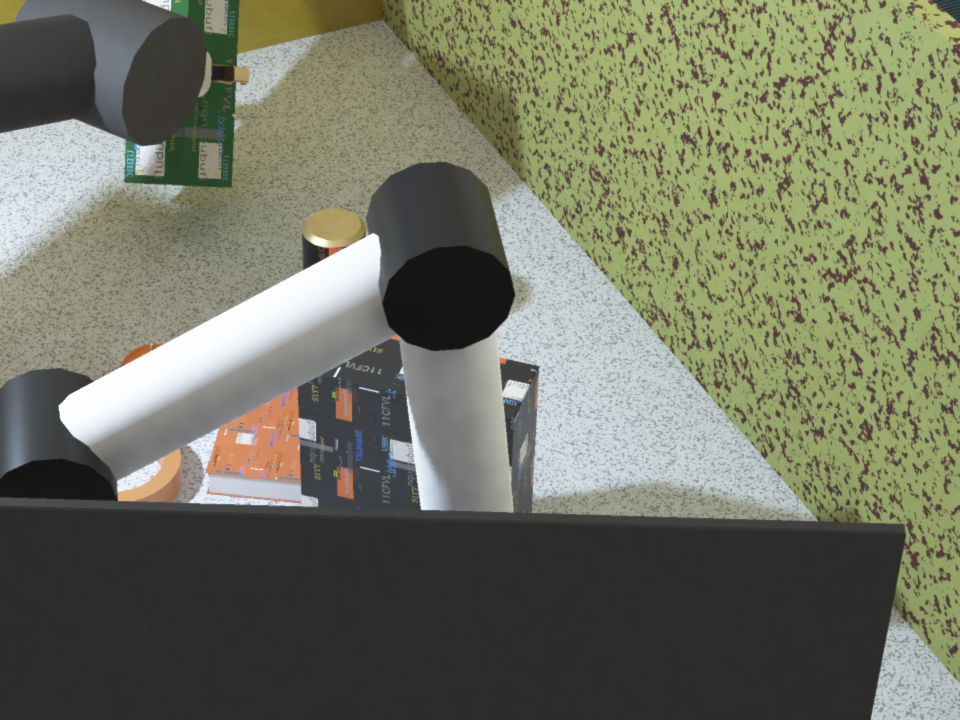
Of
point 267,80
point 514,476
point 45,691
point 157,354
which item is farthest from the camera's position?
point 267,80

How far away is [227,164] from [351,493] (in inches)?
19.89

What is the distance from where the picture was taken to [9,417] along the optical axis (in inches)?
55.15

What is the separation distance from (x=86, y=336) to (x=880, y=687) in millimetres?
751

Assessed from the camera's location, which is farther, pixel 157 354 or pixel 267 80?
pixel 267 80

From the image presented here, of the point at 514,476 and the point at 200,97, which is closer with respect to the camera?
the point at 514,476

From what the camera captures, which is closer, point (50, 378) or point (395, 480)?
point (50, 378)

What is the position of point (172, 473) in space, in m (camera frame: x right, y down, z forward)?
(-0.245, 0.090, 1.862)

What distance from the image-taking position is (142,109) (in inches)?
73.34

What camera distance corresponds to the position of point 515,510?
1.715 m

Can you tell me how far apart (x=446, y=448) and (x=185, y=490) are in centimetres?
50.1

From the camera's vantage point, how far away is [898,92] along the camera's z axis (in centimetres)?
159.9

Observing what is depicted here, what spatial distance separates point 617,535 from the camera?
1.177 metres

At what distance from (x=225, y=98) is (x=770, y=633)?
3.457 feet

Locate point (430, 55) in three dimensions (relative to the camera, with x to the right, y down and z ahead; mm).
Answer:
(-50, -306, 2351)

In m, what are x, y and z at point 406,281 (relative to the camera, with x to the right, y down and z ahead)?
(-0.042, -0.045, 1.327)

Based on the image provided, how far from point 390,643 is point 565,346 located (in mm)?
830

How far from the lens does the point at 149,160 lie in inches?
82.60

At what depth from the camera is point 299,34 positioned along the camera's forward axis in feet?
7.900

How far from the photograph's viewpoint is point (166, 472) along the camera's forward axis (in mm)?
1862

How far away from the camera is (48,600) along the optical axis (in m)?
1.214

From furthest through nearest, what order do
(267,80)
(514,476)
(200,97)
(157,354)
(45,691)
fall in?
1. (267,80)
2. (200,97)
3. (514,476)
4. (157,354)
5. (45,691)

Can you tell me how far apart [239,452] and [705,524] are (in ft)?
2.537
